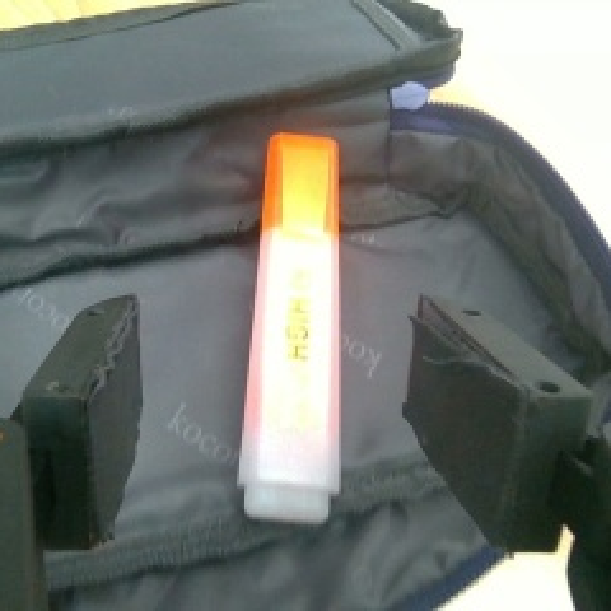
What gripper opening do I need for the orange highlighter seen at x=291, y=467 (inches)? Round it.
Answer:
Best guess: 1 inch.
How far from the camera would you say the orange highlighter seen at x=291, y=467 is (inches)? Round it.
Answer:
About 5 inches.
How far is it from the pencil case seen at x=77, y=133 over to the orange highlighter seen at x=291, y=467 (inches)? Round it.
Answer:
Best guess: 5 inches.
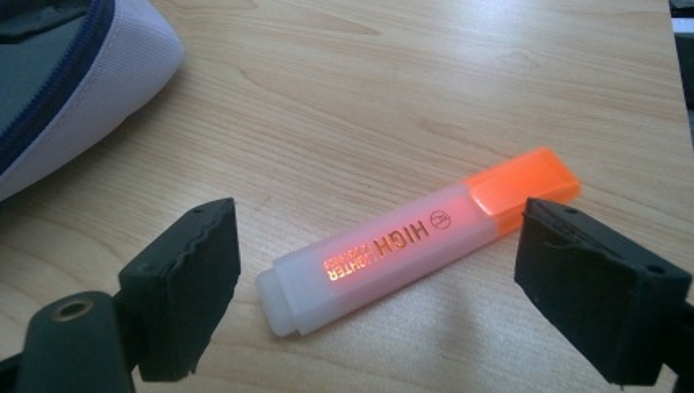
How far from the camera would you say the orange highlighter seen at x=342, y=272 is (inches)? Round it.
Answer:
About 4 inches.
